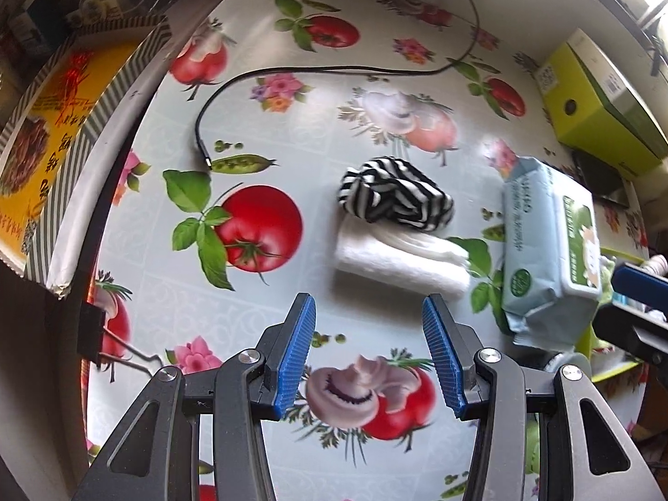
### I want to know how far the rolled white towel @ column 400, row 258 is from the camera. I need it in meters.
That's 0.199 meters.

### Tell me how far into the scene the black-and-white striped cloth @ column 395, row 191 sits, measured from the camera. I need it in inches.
7.6 inches from the camera.

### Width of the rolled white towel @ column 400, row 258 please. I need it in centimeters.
My estimate is 4.3 centimeters.

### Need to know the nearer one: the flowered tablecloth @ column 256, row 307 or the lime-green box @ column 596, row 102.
The flowered tablecloth is in front.

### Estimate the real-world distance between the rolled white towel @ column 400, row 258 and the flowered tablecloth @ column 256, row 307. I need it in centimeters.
They're about 10.8 centimeters apart.

